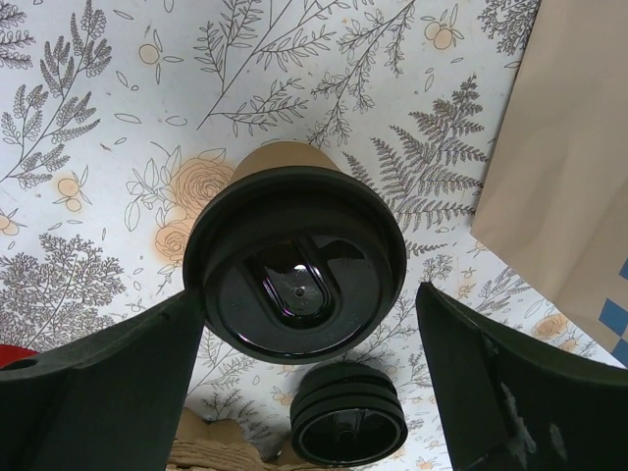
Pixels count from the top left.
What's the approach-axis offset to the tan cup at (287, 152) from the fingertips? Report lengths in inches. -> 3.3in.
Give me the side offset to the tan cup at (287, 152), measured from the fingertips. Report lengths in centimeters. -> Left: 1.3cm.
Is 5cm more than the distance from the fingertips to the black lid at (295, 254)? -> Yep.
